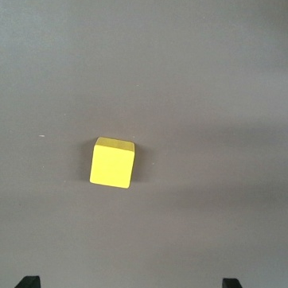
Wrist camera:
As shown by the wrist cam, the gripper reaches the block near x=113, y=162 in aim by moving up.
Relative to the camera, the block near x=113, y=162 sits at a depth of 37.4 cm.
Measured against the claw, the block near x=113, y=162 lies left.
